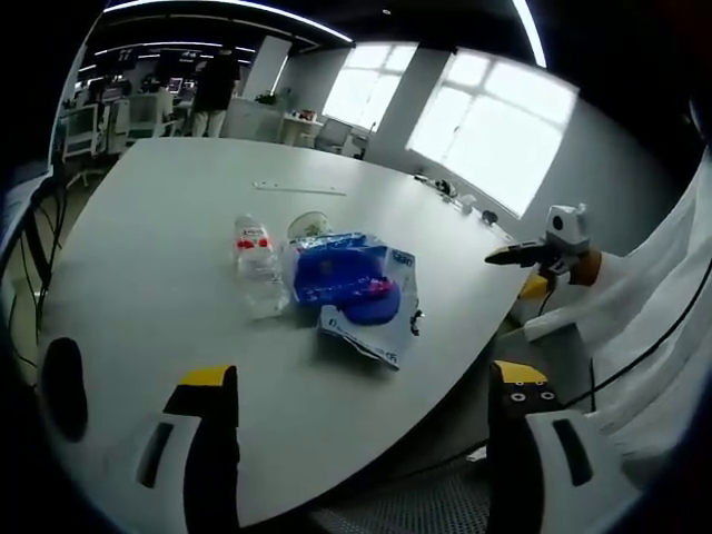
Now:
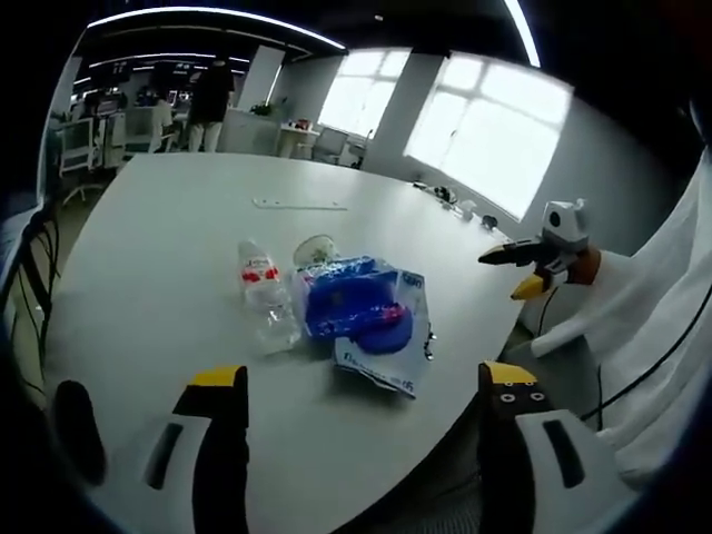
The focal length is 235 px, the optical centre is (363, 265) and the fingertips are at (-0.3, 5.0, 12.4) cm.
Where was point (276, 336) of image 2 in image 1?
[265, 300]
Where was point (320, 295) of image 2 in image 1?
[309, 263]
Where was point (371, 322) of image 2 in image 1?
[358, 292]
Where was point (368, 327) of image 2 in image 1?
[355, 298]
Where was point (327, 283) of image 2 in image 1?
[317, 251]
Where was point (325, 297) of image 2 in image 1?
[314, 265]
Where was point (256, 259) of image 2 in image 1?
[251, 229]
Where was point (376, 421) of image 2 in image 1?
[360, 390]
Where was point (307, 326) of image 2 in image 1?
[295, 292]
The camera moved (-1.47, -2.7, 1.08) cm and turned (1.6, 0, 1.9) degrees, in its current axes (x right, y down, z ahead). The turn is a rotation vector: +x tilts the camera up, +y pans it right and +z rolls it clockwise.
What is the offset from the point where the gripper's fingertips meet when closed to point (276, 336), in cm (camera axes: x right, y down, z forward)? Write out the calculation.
Same point in image 1: (265, 300)
Lens distortion: too large to triangulate
Depth ≈ 24.7 cm
Right of the camera ≈ -9.9 cm
Down from the camera ≈ 8.1 cm
From the fingertips = (right, down, depth) - fingertips = (-9.9, 8.1, 24.7) - (-0.3, 5.0, 12.4) = (-9.6, 3.1, 12.3) cm
Would the fingertips close on that exact spot? no
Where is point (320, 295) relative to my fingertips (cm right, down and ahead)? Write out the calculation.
Same point in image 1: (309, 263)
Lens distortion: small
Without the rotation = (309, 263) rotated by (-1.6, 0, -1.9) degrees = (309, 271)
Parallax in y = 271 - 295 = -24 px
Pixels from centre = 271 - 265 = 6 px
Depth = (focal length · move down - pixels from centre · move ahead) / parallax = (235 · (-2.7) - 6 · 1.08) / (-24) = (-634.5 - 6.48) / (-24) = -640.98 / (-24) = 26.7 cm
Right of the camera ≈ -4.9 cm
Down from the camera ≈ 3.6 cm
From the fingertips = (right, down, depth) - fingertips = (-4.9, 3.6, 26.7) - (-0.3, 5.0, 12.4) = (-4.6, -1.4, 14.3) cm
Would the fingertips close on that exact spot? no
